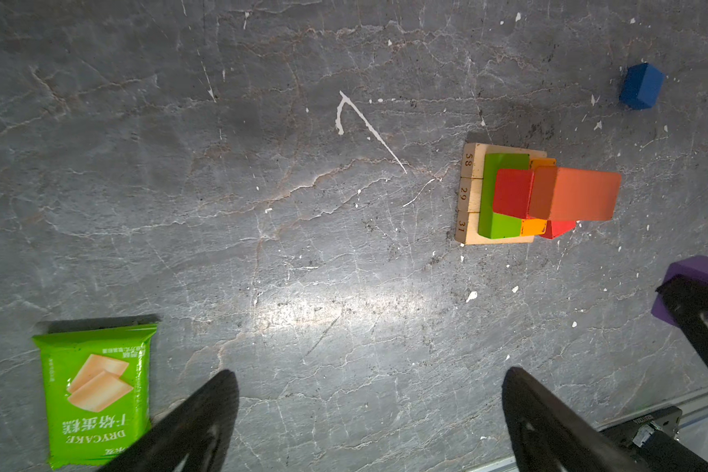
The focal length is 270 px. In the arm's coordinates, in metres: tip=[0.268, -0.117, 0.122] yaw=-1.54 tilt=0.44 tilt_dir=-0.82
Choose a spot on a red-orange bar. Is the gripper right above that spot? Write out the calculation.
Red-orange bar: pixel (571, 194)
Spot straight below the gripper: (316, 277)
Error right in the image ~ 0.142 m
Error up in the image ~ 0.057 m
Image right, in the arm's axes = (cos(yaw), sin(yaw)) = (cos(-1.54), sin(-1.54)) = (0.031, -1.000)
Image up, in the arm's axes = (-sin(yaw), cos(yaw)) = (1.000, 0.031)
Move = error right * image right + error up * image up = 0.142 * (0.031, -1.000) + 0.057 * (1.000, 0.031) = (0.061, -0.140) m
New position = tip + move = (0.268, -0.117) + (0.061, -0.140) = (0.329, -0.257) m
Distance to move = sqrt(0.061**2 + (-0.140)**2) = 0.153 m
Lined up (within 0.02 m)? 0.153 >= 0.02, so no
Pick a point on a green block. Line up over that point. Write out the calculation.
Green block: pixel (498, 226)
Spot straight below the gripper: (316, 277)
Error right in the image ~ 0.134 m
Error up in the image ~ 0.032 m
Image right, in the arm's axes = (cos(yaw), sin(yaw)) = (cos(-1.54), sin(-1.54)) = (0.031, -1.000)
Image up, in the arm's axes = (-sin(yaw), cos(yaw)) = (1.000, 0.031)
Move = error right * image right + error up * image up = 0.134 * (0.031, -1.000) + 0.032 * (1.000, 0.031) = (0.036, -0.133) m
New position = tip + move = (0.268, -0.117) + (0.036, -0.133) = (0.304, -0.250) m
Distance to move = sqrt(0.036**2 + (-0.133)**2) = 0.138 m
Lined up already (within 0.02 m)? 0.138 >= 0.02, so no
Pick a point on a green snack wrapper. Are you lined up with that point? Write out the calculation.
Green snack wrapper: pixel (94, 363)
Spot straight below the gripper: (316, 277)
Error right in the image ~ -0.125 m
Error up in the image ~ -0.028 m
Image right, in the arm's axes = (cos(yaw), sin(yaw)) = (cos(-1.54), sin(-1.54)) = (0.031, -1.000)
Image up, in the arm's axes = (-sin(yaw), cos(yaw)) = (1.000, 0.031)
Move = error right * image right + error up * image up = -0.125 * (0.031, -1.000) + (-0.028) * (1.000, 0.031) = (-0.032, 0.124) m
New position = tip + move = (0.268, -0.117) + (-0.032, 0.124) = (0.236, 0.007) m
Distance to move = sqrt((-0.032)**2 + 0.124**2) = 0.128 m
Lined up (within 0.02 m)? 0.128 >= 0.02, so no
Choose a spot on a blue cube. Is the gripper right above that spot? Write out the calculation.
Blue cube: pixel (644, 82)
Spot straight below the gripper: (316, 277)
Error right in the image ~ 0.306 m
Error up in the image ~ 0.147 m
Image right, in the arm's axes = (cos(yaw), sin(yaw)) = (cos(-1.54), sin(-1.54)) = (0.031, -1.000)
Image up, in the arm's axes = (-sin(yaw), cos(yaw)) = (1.000, 0.031)
Move = error right * image right + error up * image up = 0.306 * (0.031, -1.000) + 0.147 * (1.000, 0.031) = (0.156, -0.301) m
New position = tip + move = (0.268, -0.117) + (0.156, -0.301) = (0.424, -0.418) m
Distance to move = sqrt(0.156**2 + (-0.301)**2) = 0.339 m
Lined up (within 0.02 m)? 0.339 >= 0.02, so no
